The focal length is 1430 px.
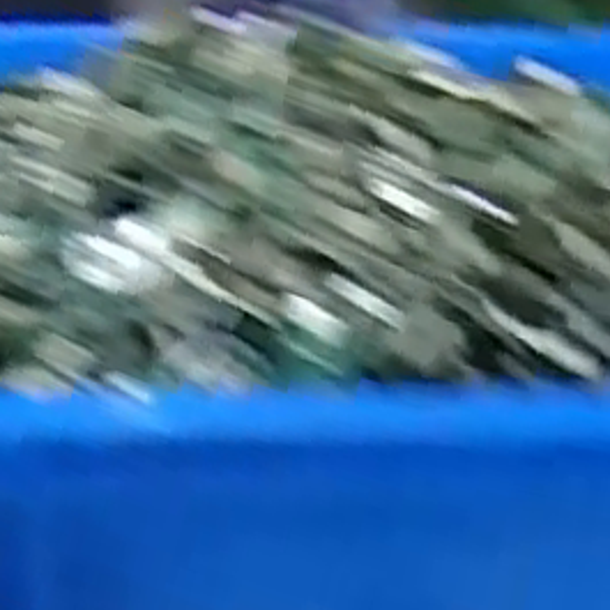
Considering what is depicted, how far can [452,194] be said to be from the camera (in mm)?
375

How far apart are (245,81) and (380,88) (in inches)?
1.59

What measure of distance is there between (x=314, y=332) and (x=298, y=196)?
39 millimetres

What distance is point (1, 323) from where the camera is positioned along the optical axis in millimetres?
370

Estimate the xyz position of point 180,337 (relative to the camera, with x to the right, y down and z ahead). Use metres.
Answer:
(-0.031, 0.008, 0.357)

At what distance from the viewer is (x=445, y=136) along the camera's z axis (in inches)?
15.44

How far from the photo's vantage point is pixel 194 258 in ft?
1.203

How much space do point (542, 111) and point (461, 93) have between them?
0.025m

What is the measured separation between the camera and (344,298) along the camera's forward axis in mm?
353

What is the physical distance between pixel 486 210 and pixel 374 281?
40 millimetres

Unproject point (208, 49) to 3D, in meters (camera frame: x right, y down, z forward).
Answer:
(-0.028, -0.074, 0.426)

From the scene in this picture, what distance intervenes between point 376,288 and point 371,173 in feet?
0.122

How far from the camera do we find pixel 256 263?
1.197ft

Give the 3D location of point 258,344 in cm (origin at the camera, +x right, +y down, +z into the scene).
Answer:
(-1.1, 1.0, 35.1)

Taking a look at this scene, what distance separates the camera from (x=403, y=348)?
1.163ft

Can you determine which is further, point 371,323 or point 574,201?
point 574,201

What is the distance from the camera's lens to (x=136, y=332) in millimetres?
362

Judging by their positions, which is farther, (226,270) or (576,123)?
(576,123)

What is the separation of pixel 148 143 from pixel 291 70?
48 millimetres

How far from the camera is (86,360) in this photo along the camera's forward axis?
0.362 m

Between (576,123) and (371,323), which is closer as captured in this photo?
(371,323)
